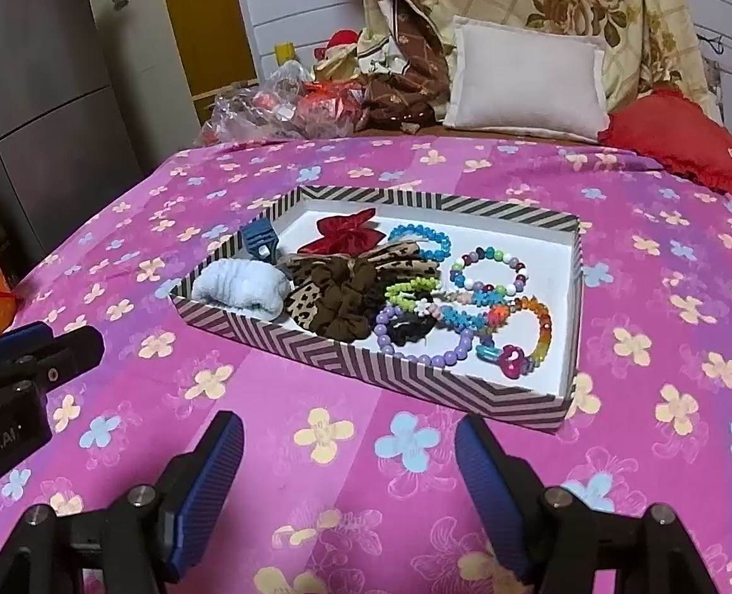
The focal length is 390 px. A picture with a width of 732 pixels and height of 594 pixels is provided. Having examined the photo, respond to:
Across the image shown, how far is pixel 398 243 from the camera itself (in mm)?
339

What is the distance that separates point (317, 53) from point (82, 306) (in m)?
1.068

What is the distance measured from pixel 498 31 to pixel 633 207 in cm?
71.6

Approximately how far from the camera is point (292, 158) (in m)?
0.719

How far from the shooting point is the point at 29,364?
93 mm

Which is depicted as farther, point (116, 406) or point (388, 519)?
point (116, 406)

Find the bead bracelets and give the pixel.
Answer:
(483, 297)

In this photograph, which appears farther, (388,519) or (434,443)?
(434,443)

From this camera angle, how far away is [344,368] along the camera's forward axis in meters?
0.259

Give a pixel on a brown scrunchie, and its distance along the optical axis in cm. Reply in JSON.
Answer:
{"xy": [348, 297], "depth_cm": 29.4}

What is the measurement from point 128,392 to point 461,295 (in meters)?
0.296

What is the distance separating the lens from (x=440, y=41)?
2.807 feet

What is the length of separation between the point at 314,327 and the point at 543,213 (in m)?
0.249

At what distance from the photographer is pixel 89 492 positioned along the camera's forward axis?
203 mm

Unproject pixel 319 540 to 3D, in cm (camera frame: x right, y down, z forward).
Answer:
(-2.4, 13.1, 17.7)

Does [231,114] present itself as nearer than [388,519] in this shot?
No

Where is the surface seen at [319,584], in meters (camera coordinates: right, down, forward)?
(-0.022, 0.147, 0.157)

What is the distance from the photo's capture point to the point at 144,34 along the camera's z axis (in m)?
1.189

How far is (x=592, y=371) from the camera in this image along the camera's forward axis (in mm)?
237
